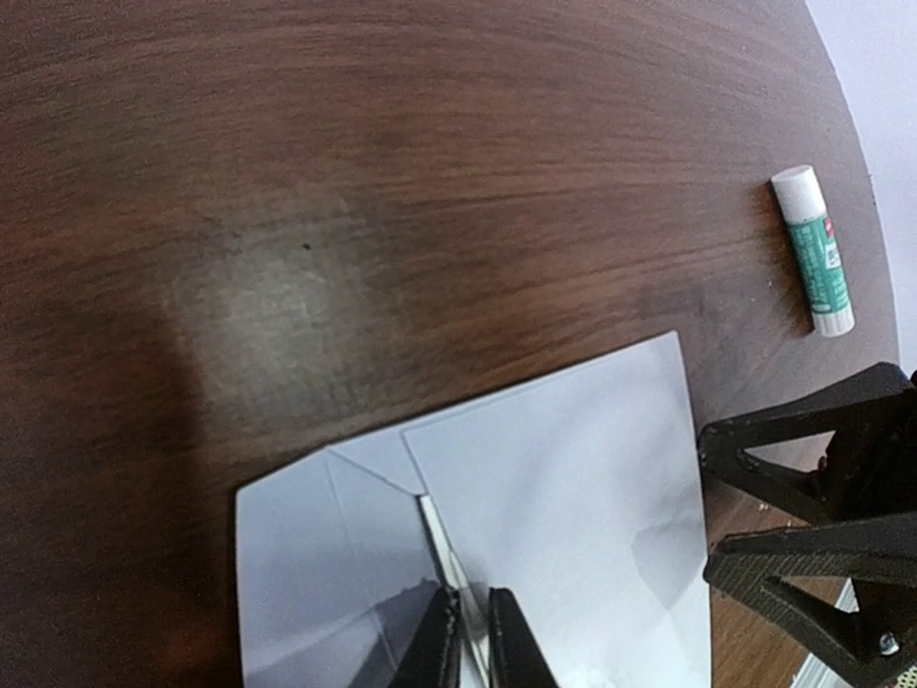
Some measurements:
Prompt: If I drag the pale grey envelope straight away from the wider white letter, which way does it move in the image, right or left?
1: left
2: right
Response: 1

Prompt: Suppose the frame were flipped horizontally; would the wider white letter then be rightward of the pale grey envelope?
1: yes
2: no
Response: 2

